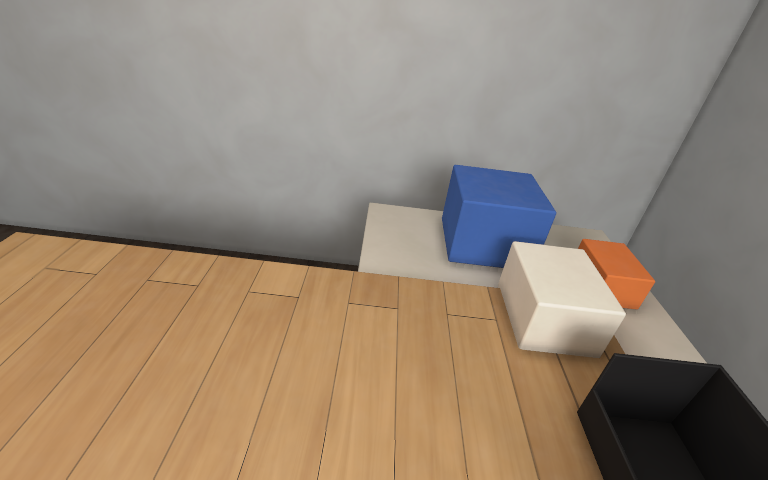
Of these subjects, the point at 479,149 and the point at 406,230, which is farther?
the point at 479,149

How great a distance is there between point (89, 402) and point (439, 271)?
0.958m

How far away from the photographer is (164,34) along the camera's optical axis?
71.29 inches

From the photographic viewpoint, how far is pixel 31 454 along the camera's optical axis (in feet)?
2.303

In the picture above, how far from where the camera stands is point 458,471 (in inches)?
29.92

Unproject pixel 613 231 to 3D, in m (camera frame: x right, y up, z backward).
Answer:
(1.308, 0.048, -2.265)

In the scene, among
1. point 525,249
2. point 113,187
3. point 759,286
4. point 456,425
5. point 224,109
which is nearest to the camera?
point 456,425

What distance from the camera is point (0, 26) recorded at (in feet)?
5.983

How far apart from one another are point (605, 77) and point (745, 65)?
0.524 meters

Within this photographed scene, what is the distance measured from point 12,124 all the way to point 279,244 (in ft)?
4.890

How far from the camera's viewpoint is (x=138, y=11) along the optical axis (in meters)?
1.765

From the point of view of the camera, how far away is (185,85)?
6.332 feet

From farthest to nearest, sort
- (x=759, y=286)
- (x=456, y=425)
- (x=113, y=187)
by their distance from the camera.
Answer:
(x=113, y=187) → (x=759, y=286) → (x=456, y=425)

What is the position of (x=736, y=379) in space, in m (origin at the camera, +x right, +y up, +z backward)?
(1.369, -0.542, -1.544)

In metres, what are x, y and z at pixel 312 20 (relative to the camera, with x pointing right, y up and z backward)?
(-0.315, 0.968, -1.753)

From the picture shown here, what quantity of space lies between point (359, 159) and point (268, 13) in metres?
0.769

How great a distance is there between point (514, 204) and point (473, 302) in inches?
13.39

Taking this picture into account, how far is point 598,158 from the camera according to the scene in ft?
6.679

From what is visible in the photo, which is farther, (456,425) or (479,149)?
(479,149)

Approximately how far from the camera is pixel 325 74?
187.3 centimetres

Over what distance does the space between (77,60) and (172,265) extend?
1.445 metres

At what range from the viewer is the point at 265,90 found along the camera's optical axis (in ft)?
6.319
